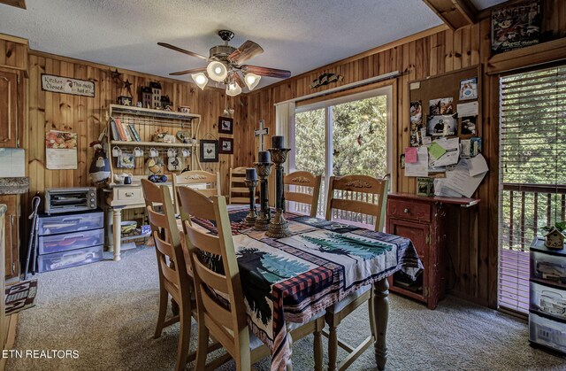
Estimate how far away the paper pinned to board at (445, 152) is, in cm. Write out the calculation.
Endpoints: (428, 151), (459, 151)
Real size: about 27.2 cm
Size in the image = 459 - 428 = 31 px
Focal length: about 280 px
Distance from the camera = focal length * real size / size in the image = 280 * 27.2 / 31 = 245.7 cm
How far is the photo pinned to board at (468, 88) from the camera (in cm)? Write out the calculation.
Endpoints: (469, 78), (468, 99)
Real size: about 17.6 cm
Size in the image = sqrt((469 - 468)^2 + (99 - 78)^2) = 21 px
Distance from the camera = focal length * real size / size in the image = 280 * 17.6 / 21 = 234.7 cm
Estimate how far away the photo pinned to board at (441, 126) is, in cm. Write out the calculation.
Endpoints: (426, 125), (457, 125)
Real size: about 26.7 cm
Size in the image = 457 - 426 = 31 px
Distance from the camera = focal length * real size / size in the image = 280 * 26.7 / 31 = 241.2 cm
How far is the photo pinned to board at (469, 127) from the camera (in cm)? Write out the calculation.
Endpoints: (468, 116), (468, 136)
Real size: about 16.9 cm
Size in the image = 136 - 116 = 20 px
Distance from the camera = focal length * real size / size in the image = 280 * 16.9 / 20 = 236.6 cm
